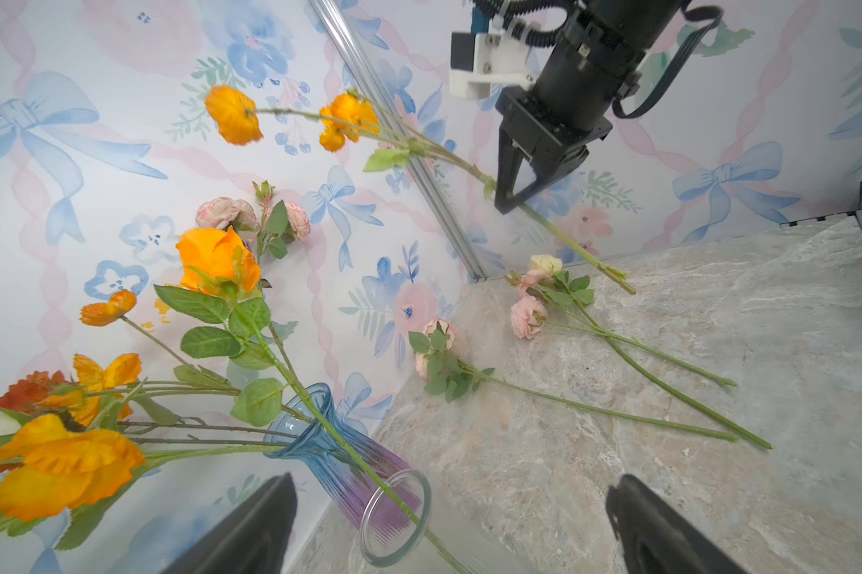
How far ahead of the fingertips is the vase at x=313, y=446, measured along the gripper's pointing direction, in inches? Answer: Roughly 9.0 in ahead of the tips.
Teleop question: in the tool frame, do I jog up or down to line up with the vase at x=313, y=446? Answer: In the gripper frame, the vertical direction toward the vase at x=313, y=446 is down.
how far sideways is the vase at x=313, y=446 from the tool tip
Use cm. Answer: Roughly 16.5 cm to the left for the vase at x=313, y=446.
